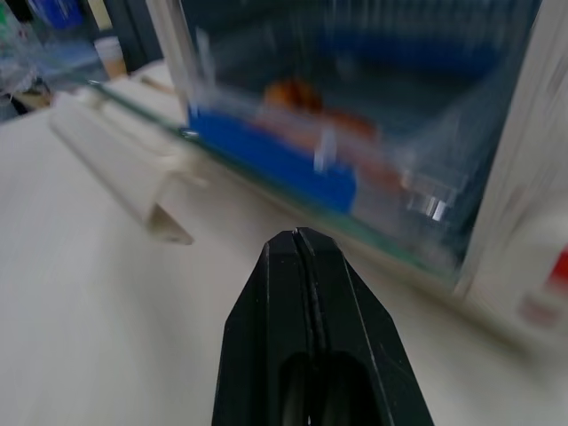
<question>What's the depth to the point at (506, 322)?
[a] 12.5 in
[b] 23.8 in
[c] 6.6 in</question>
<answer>[c]</answer>
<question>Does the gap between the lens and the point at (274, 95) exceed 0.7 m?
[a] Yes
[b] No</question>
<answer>[b]</answer>
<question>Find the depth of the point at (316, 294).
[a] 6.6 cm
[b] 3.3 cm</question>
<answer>[a]</answer>
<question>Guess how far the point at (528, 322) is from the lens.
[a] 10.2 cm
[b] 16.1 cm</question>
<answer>[b]</answer>
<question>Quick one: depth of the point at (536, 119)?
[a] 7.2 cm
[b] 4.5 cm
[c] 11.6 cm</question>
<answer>[c]</answer>
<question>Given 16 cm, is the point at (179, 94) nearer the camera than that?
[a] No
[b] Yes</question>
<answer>[a]</answer>
